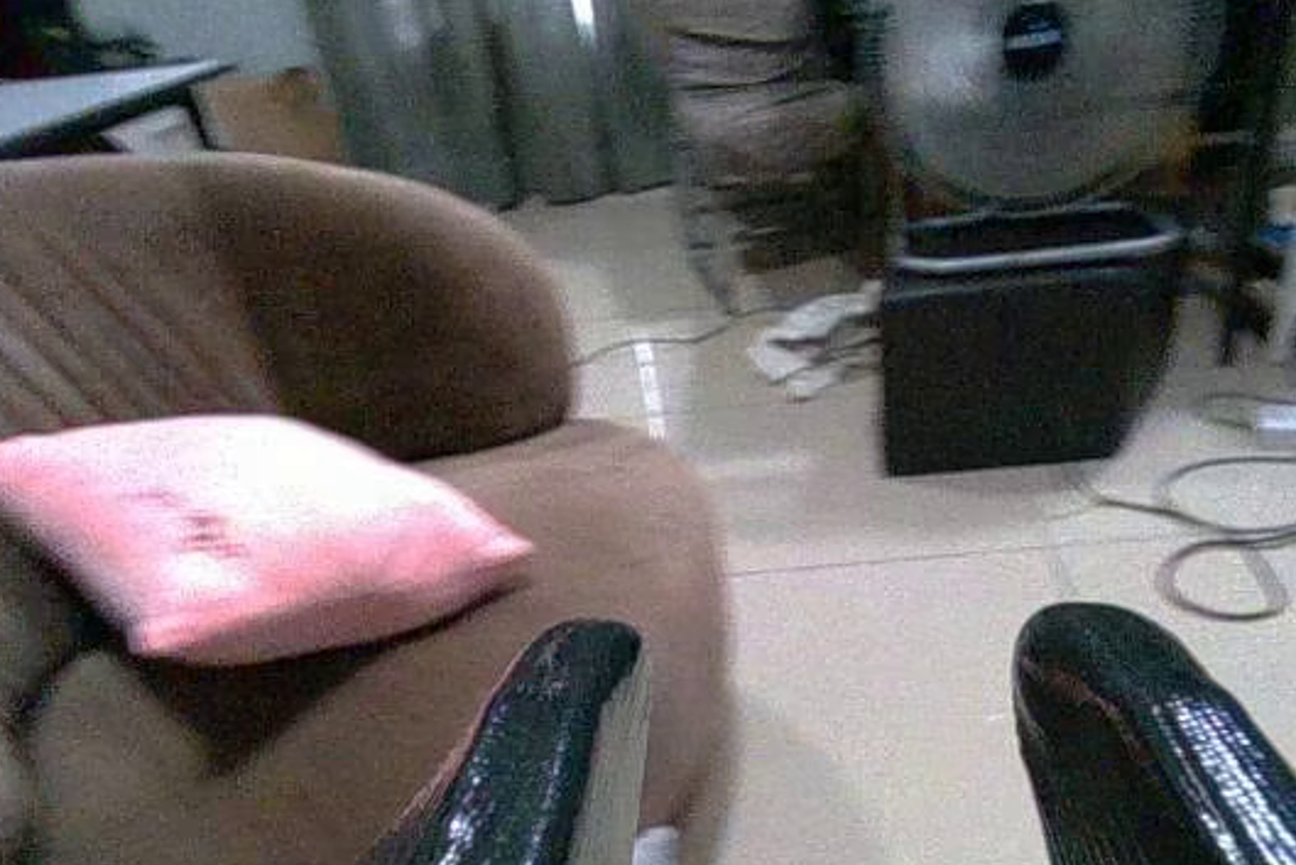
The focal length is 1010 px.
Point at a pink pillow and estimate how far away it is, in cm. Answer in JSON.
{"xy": [238, 540], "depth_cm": 63.5}
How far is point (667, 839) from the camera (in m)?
0.661
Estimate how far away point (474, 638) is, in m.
0.750
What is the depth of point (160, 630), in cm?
58.3
